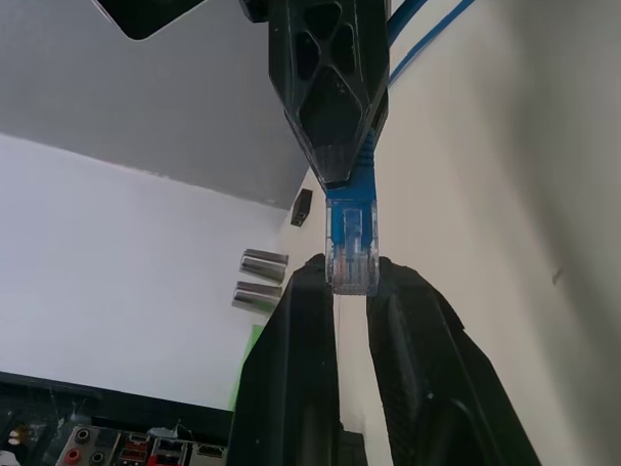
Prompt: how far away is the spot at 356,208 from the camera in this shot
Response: Roughly 3.3in.

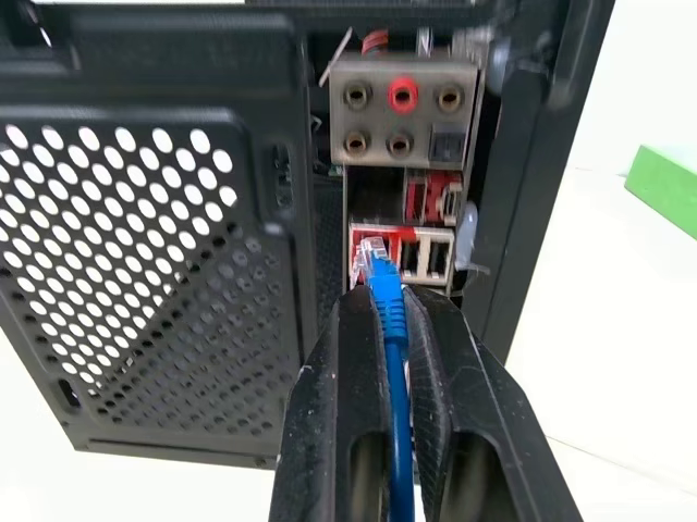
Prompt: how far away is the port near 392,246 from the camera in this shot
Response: Roughly 5.3in.

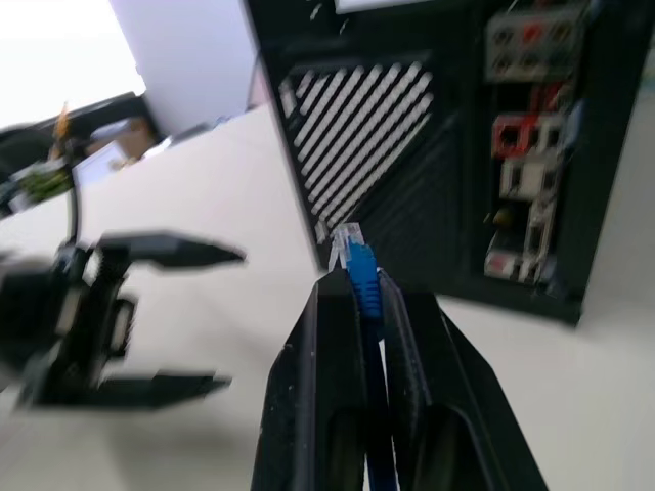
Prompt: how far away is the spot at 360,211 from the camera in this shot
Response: Roughly 10.7in.

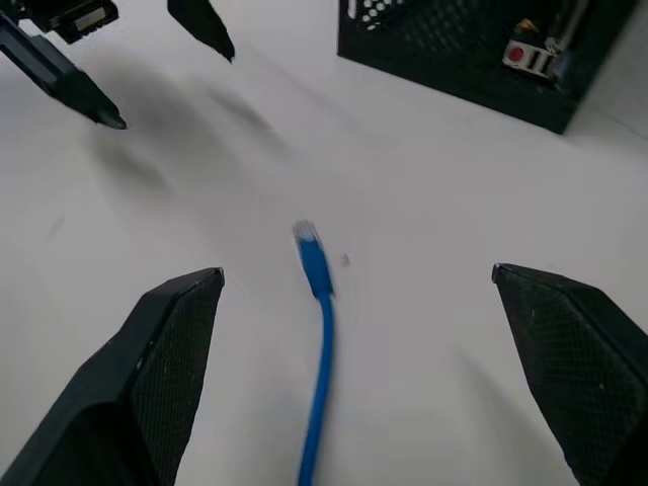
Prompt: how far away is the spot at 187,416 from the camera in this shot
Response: Roughly 3.0in.

